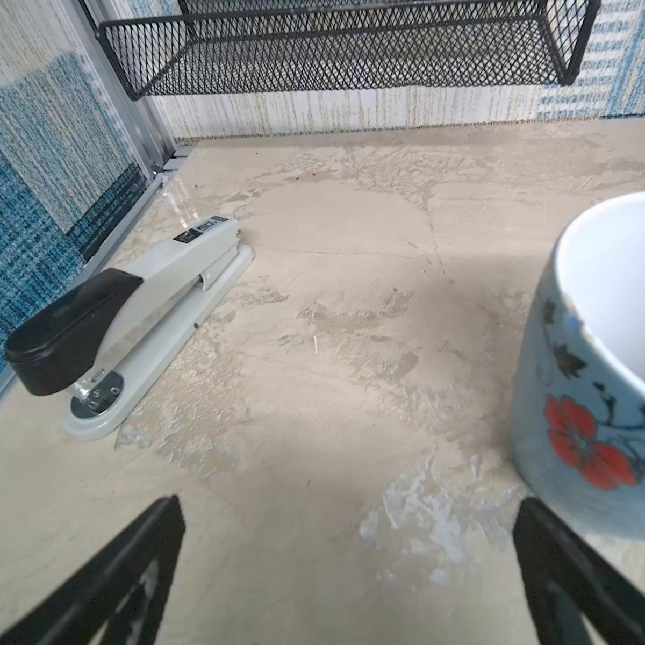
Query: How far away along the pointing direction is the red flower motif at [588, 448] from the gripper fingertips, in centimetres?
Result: 0.7 centimetres
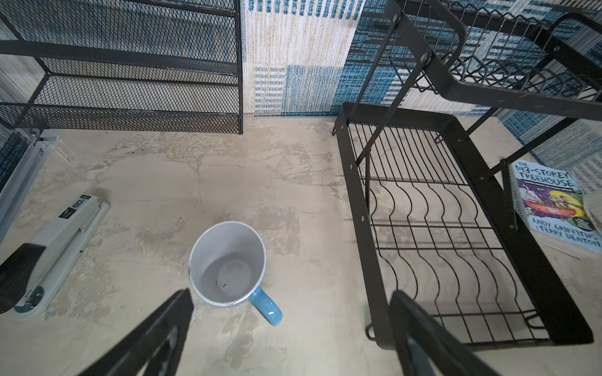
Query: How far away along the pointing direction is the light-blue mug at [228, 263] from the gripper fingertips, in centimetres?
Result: 16.6 centimetres
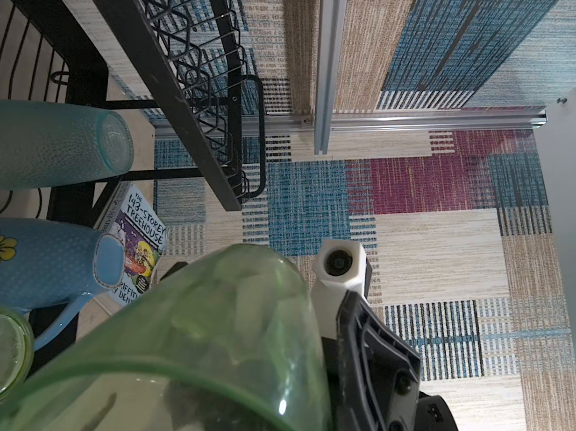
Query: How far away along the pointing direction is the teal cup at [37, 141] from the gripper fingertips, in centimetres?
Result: 22.5 centimetres
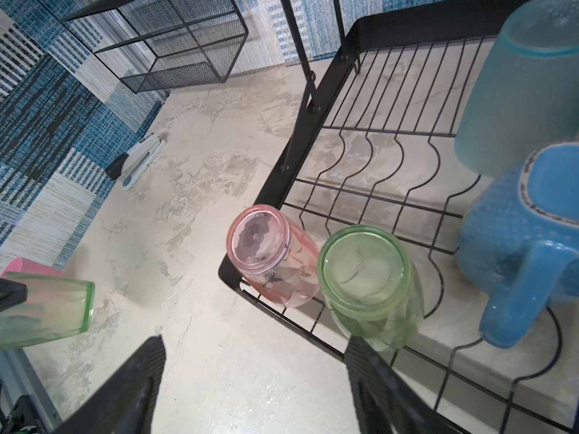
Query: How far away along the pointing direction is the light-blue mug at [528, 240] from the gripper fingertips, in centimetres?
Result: 5.7 centimetres
